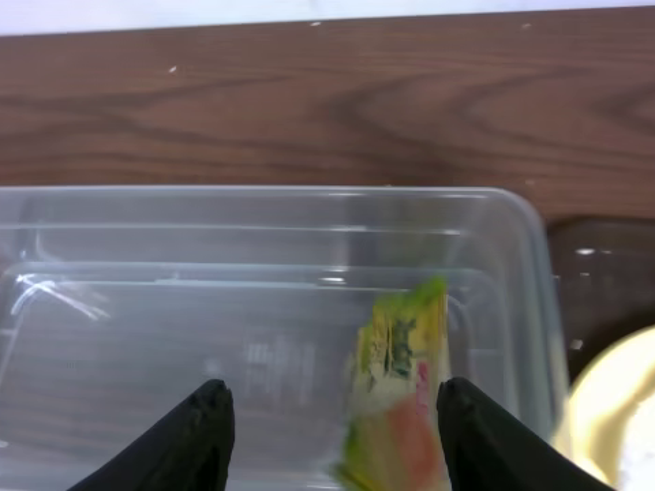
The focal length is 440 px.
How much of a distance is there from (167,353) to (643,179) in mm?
325

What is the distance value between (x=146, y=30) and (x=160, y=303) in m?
0.265

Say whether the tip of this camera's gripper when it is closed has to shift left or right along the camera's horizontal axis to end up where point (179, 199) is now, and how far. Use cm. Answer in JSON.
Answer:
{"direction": "left", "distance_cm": 7.5}

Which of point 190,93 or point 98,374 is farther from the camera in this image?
point 190,93

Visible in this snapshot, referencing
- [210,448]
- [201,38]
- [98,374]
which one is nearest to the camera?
[210,448]

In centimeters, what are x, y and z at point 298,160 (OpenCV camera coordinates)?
(-2.1, -6.2, 32.3)

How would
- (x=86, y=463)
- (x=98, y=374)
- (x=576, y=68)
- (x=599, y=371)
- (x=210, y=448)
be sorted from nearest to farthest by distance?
(x=210, y=448), (x=599, y=371), (x=86, y=463), (x=98, y=374), (x=576, y=68)

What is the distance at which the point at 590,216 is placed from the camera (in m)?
0.275

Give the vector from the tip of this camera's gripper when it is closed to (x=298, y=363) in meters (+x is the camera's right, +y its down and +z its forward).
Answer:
(-0.017, 0.035, 0.165)

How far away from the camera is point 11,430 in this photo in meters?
0.264

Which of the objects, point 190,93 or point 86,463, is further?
point 190,93

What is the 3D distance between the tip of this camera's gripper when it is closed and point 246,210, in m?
0.148

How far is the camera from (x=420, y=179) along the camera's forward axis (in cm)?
30.4

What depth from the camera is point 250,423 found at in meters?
0.249

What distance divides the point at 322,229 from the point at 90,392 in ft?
0.572

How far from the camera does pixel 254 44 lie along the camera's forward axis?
377 mm

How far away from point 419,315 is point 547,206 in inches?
5.02

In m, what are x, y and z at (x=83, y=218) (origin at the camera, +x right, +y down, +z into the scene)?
(-0.138, -0.015, 0.252)

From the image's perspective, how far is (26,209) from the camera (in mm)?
244

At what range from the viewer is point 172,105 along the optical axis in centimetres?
36.0

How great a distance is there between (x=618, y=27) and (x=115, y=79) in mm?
412

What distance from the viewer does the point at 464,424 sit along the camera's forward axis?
79 mm

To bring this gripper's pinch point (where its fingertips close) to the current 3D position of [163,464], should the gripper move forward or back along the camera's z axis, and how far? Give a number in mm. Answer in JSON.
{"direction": "back", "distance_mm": 35}

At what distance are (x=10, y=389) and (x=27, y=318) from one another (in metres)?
0.045

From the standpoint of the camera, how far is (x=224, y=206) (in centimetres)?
22.6

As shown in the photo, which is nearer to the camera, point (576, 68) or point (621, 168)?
point (621, 168)

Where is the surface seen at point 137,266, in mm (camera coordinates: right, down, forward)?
(-129, 14, 300)
